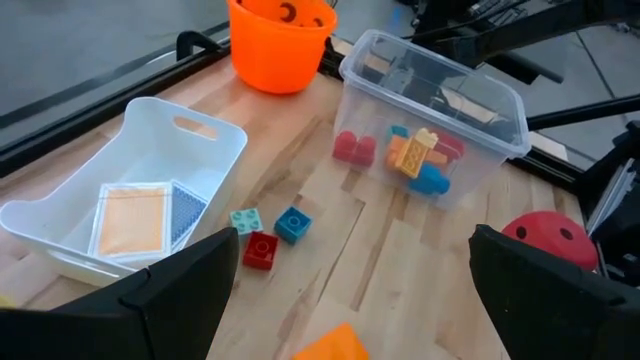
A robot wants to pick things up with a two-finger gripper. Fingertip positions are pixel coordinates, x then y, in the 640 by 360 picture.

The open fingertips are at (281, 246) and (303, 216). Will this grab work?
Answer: Yes

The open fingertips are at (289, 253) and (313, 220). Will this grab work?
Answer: Yes

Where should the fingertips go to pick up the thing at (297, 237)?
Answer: [[273, 217], [310, 242]]

